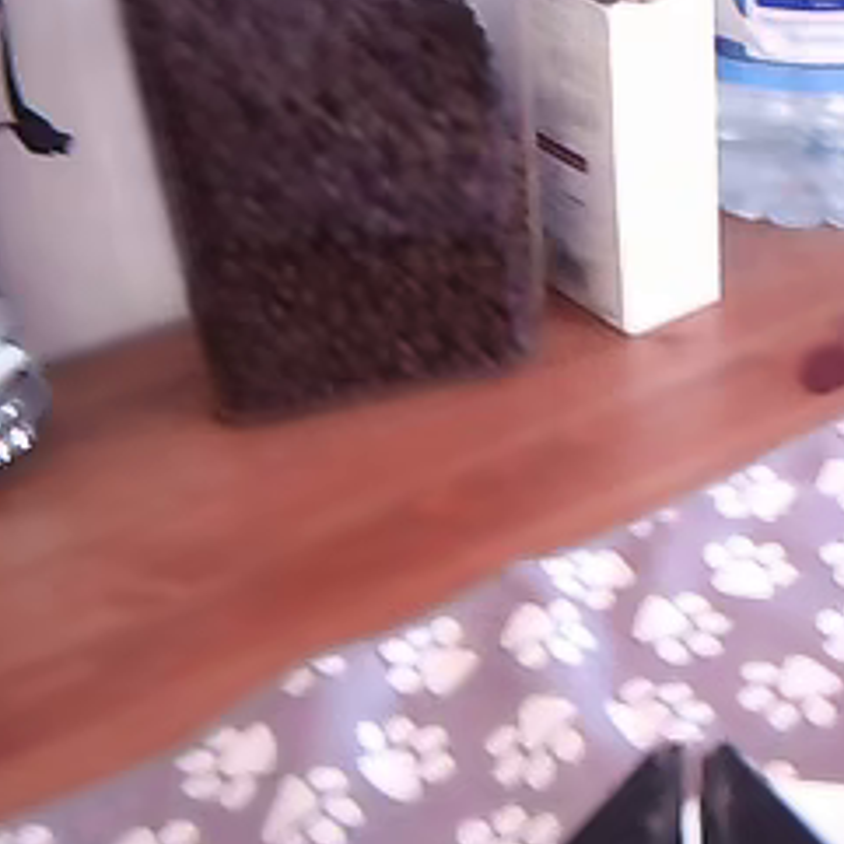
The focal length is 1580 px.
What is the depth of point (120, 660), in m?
0.53
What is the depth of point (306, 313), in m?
0.62
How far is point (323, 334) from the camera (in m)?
0.63
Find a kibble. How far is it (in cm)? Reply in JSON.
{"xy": [344, 169], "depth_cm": 59.9}
